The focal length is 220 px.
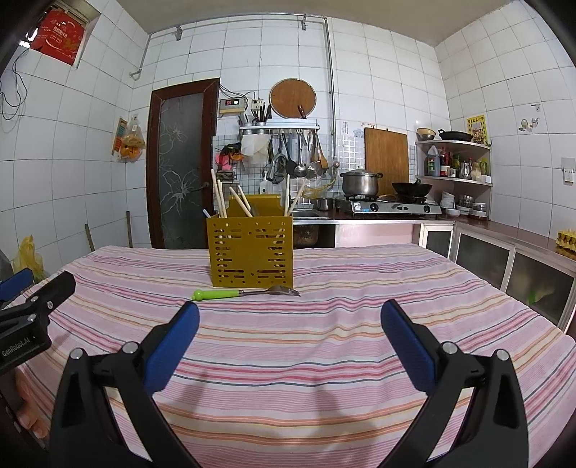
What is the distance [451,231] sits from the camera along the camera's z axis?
1.244 metres

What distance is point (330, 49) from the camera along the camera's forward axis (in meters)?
1.397

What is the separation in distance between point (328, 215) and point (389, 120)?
1119 mm

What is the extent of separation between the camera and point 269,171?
156.6cm

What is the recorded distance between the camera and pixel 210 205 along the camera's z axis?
1.673m

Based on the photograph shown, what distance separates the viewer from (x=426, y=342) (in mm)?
66

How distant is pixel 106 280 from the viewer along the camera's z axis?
0.358m

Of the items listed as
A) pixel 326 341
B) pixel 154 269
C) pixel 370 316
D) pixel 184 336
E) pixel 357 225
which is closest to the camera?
pixel 184 336

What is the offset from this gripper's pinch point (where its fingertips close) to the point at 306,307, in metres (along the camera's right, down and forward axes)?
(0.025, 0.068, 0.189)

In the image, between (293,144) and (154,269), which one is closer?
(154,269)

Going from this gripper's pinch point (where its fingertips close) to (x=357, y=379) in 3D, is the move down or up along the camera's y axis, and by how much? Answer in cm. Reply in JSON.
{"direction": "down", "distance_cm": 10.1}

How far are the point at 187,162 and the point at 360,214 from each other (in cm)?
135.9

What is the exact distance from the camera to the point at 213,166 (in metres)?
1.597

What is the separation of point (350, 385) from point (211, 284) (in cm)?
31.1

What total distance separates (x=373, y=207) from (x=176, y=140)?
1.577 metres

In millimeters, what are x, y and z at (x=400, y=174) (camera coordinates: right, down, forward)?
(957, -536, 1677)

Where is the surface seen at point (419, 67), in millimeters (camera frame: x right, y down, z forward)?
(1343, -1738, 1478)

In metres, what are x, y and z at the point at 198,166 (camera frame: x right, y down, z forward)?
(-0.713, -0.553, 1.599)

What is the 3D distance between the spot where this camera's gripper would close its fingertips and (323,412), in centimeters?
11.4

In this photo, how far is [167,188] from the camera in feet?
5.314

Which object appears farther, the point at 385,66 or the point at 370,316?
the point at 385,66

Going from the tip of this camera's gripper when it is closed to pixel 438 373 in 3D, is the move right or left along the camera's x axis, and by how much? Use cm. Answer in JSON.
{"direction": "right", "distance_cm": 5.0}

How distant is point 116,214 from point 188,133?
0.909m

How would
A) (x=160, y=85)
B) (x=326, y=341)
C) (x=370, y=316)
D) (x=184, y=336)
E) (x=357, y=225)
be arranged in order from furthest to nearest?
(x=160, y=85) > (x=357, y=225) > (x=370, y=316) > (x=326, y=341) > (x=184, y=336)

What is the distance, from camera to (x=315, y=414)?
0.455ft

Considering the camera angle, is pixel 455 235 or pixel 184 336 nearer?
pixel 184 336

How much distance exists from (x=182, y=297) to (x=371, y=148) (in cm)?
175.3
